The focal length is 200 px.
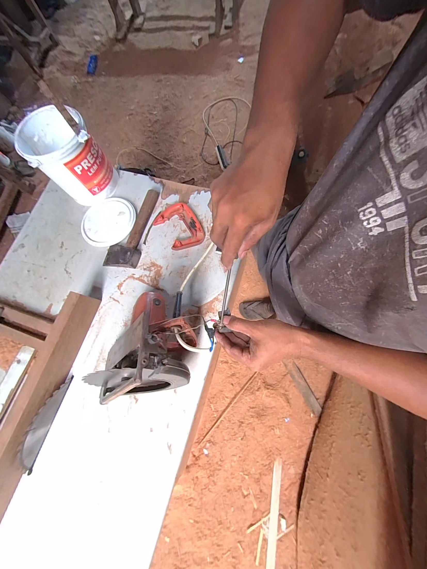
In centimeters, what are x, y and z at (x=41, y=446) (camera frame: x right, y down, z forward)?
(-41.0, 38.9, 48.1)

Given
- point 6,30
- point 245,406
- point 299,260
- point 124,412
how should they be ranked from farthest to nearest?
point 6,30 → point 245,406 → point 124,412 → point 299,260

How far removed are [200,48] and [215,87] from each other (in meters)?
0.412

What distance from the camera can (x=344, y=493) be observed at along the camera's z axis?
0.776 m

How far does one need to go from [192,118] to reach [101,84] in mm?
861

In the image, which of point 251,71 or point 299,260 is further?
point 251,71

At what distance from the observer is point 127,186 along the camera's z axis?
27.22 inches

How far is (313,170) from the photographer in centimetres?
132.0

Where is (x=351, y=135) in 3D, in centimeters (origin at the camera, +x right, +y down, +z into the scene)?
(15.0, -16.1, 21.8)

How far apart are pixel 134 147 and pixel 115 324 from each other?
1616mm

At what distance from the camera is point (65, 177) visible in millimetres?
567

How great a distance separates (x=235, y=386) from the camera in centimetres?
118.0

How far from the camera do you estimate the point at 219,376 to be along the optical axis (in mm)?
1190

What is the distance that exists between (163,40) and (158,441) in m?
2.835

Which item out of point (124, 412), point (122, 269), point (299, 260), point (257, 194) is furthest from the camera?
point (122, 269)

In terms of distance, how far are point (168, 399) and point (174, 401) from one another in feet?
0.052

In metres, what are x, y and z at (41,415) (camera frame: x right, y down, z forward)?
(-0.393, 0.301, 0.460)

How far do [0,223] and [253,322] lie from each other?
198.3cm

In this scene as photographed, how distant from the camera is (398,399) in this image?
11.31 inches

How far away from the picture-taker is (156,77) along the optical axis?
5.808 feet

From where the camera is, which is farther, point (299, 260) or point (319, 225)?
point (299, 260)

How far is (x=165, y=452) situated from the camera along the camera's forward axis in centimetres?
46.6
